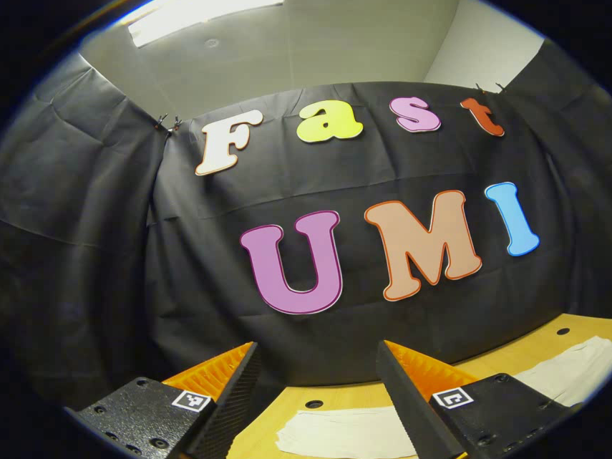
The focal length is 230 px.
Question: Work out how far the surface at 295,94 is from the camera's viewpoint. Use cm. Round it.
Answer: 78 centimeters

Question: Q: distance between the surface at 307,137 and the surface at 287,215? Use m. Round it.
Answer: 0.32 meters

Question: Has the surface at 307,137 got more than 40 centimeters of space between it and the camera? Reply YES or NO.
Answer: YES

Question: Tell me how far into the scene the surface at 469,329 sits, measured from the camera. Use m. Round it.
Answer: 0.49 meters

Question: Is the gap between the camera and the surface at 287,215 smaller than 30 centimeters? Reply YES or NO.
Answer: NO

